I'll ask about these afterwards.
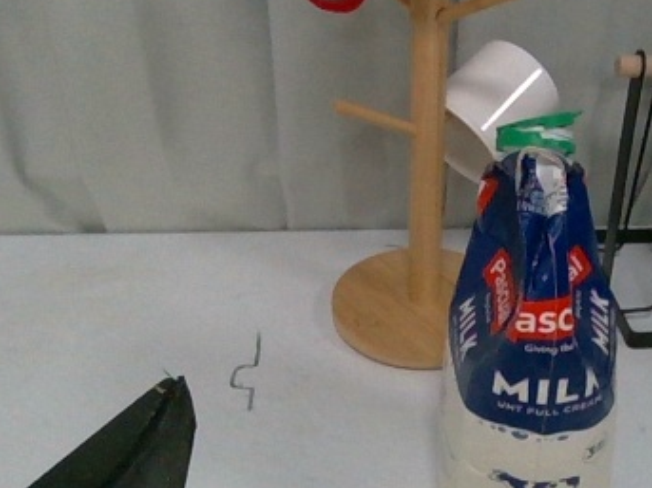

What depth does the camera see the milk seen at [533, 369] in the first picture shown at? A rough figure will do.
Somewhere near 0.26 metres.

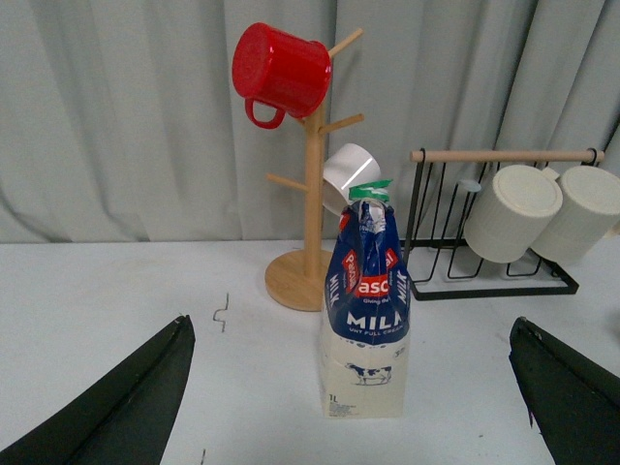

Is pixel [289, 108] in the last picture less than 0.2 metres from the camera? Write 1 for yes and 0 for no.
0

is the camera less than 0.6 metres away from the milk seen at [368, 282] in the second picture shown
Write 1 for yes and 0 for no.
1

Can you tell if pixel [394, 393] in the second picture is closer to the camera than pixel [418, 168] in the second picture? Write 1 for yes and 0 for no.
1

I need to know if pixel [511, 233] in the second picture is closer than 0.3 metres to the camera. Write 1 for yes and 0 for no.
0

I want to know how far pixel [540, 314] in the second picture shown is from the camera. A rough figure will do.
Somewhere near 0.48 metres.

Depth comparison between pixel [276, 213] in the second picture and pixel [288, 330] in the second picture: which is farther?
I think pixel [276, 213] in the second picture.

